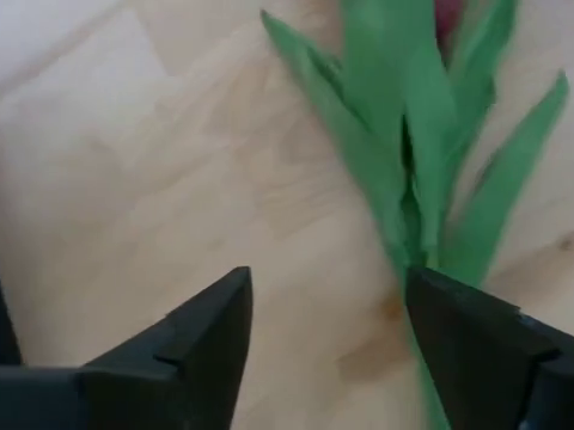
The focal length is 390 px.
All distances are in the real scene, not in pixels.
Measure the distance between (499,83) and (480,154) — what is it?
2.8cm

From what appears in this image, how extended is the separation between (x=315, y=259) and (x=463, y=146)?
0.066 metres

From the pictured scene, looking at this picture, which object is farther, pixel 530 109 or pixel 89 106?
pixel 89 106

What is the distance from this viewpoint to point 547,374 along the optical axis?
0.176ft

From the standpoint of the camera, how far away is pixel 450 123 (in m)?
0.125

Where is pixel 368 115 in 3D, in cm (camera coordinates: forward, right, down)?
(13.1, 2.8, -3.4)

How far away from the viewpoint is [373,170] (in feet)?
0.438

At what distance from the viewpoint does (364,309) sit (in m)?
0.139

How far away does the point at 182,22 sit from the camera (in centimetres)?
18.1

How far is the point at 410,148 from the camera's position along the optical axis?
12.8cm

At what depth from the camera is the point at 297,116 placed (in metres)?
0.158

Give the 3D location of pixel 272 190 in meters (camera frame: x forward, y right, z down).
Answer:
(0.156, -0.006, -0.010)

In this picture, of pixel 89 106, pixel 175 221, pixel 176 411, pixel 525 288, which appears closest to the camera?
pixel 176 411

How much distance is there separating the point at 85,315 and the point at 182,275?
0.162 ft

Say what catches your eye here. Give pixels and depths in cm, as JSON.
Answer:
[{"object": "green leaves", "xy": [420, 157], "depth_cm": 12.4}]

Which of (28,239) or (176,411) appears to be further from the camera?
(28,239)

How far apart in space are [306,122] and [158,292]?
9.3 cm

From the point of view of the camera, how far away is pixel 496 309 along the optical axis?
7.4 cm
